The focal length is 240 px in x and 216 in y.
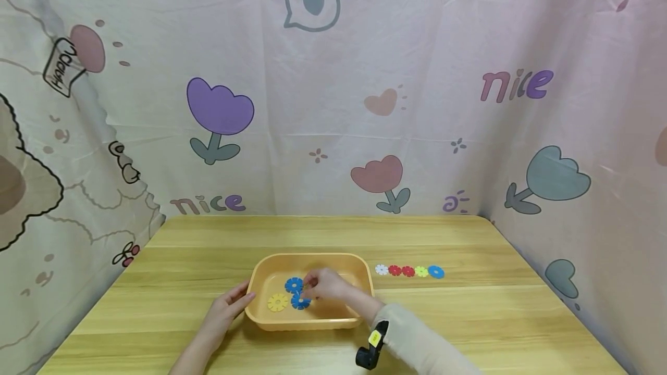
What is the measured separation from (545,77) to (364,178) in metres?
0.520

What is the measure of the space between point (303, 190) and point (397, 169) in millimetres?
280

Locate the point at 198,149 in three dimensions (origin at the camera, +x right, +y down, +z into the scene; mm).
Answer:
(-354, -101, 604)

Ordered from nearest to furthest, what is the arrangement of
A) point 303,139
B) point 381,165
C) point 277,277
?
point 277,277
point 303,139
point 381,165

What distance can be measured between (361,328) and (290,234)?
1.040 feet

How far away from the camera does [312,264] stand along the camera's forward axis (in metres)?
0.558

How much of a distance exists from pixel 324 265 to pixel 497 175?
2.003 ft

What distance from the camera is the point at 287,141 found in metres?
0.612

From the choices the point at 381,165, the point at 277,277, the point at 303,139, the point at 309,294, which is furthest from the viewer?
the point at 381,165

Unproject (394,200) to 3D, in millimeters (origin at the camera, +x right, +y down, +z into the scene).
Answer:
(169, 47, 753)

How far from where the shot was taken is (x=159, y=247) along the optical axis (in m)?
0.613

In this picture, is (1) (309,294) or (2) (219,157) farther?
(2) (219,157)

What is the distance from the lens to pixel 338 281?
0.449 meters

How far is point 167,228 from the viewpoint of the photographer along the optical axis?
0.671 metres

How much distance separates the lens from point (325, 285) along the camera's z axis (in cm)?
45.5

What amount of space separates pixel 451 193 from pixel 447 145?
0.182 metres

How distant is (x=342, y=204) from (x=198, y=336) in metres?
0.478

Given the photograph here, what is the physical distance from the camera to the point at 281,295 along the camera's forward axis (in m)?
0.519

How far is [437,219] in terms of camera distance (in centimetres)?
78.5

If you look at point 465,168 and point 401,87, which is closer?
point 401,87

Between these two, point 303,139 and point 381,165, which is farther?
point 381,165

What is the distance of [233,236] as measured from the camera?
0.658 meters

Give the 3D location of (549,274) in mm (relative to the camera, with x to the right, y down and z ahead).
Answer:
(525, 244, 604)
